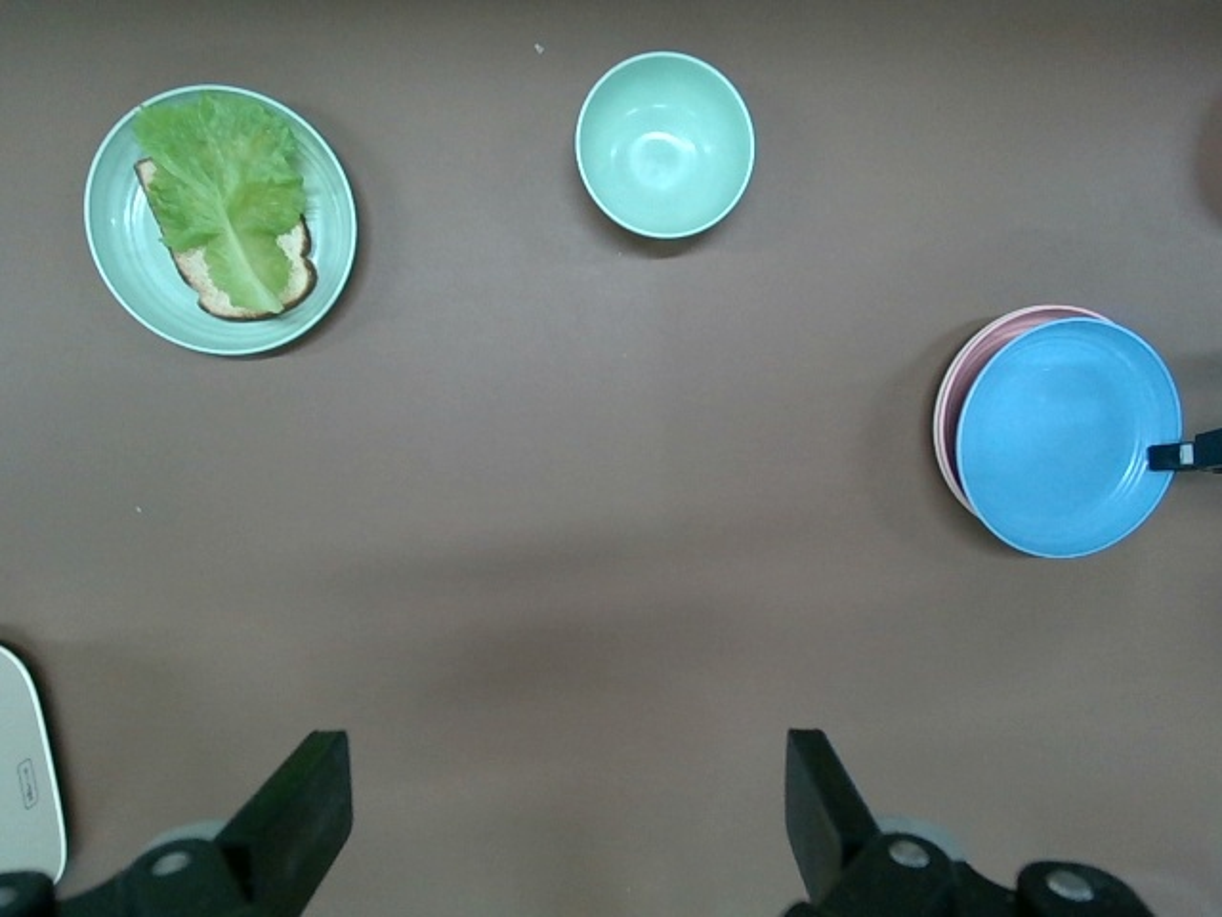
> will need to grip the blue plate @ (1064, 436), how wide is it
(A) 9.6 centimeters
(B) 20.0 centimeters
(B) 20.0 centimeters
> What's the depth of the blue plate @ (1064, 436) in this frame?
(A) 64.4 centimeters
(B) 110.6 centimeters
(A) 64.4 centimeters
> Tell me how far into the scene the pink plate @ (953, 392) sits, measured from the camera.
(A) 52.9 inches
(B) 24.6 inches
(B) 24.6 inches
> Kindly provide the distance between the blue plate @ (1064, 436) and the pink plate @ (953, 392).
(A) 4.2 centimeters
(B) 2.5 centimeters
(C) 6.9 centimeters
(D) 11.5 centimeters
(D) 11.5 centimeters
